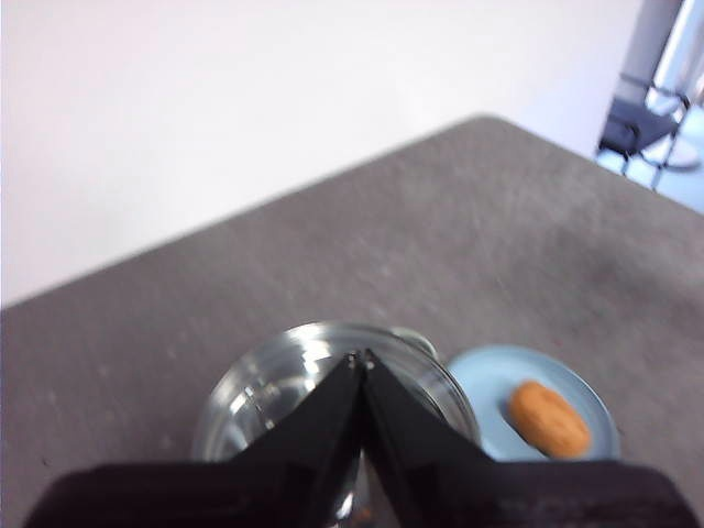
**How far is the spot at x=596, y=58 from me, looking through this camera? (Unit: cm) Format: JSON**
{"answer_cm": 141.6}

**Along the camera's optical axis, how much farther is the spot at x=356, y=336 than the spot at x=359, y=420? (Unit: cm) Format: JSON**
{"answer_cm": 39.2}

**How far away from the viewer does the spot at x=172, y=79 sit? (Unit: cm) Format: JSON**
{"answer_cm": 71.3}

